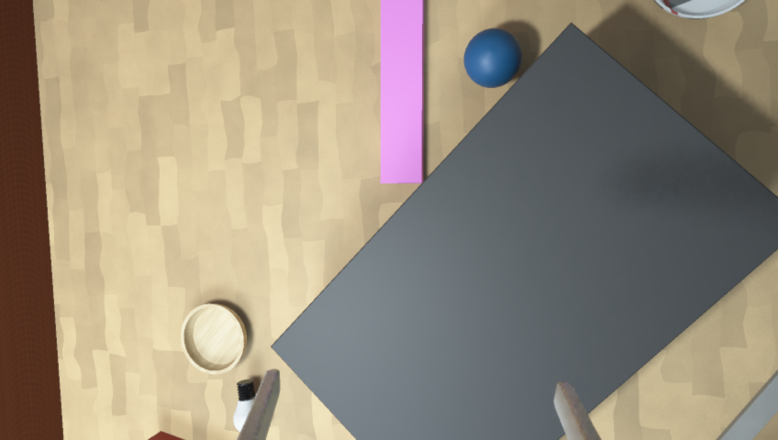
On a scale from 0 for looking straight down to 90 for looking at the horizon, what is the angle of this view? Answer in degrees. 14 deg
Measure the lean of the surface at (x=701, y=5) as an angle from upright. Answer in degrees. 90 deg
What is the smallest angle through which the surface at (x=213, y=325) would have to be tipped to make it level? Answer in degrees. 0 deg
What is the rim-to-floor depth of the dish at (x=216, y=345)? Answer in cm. 0.8 centimeters
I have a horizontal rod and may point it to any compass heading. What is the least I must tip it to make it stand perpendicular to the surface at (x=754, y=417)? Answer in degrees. 90 deg
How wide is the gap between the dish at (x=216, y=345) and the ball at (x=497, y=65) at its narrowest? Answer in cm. 22.8 centimeters
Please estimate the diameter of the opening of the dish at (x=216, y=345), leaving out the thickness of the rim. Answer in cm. 4.6 centimeters
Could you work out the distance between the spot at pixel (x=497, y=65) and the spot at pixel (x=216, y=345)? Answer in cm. 27.6 centimeters
